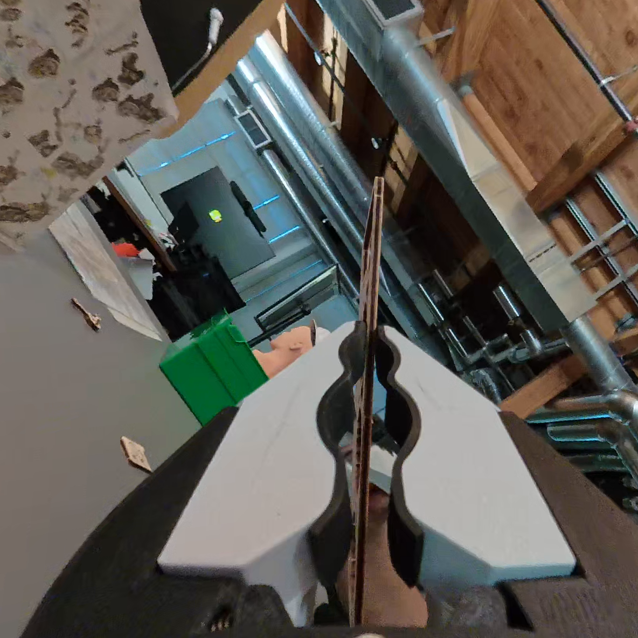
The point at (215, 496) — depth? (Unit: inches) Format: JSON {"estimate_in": 2.9}
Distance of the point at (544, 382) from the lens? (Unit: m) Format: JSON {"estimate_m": 3.045}
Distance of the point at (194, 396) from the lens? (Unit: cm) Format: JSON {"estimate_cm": 56.0}
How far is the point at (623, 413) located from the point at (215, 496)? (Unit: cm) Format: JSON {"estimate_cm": 293.1}
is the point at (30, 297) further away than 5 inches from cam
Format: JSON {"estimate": true}
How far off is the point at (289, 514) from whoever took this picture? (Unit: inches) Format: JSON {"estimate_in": 2.7}
